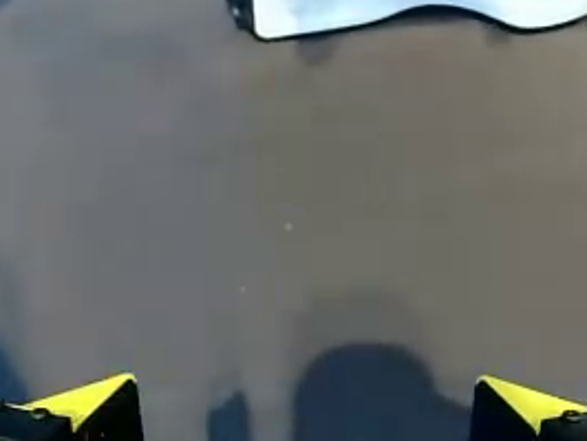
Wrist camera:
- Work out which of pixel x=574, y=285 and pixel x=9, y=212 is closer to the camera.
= pixel x=574, y=285
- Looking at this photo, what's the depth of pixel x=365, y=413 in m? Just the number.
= 0.203
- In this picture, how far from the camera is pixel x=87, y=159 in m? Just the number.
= 0.259
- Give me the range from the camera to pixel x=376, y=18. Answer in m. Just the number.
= 0.247
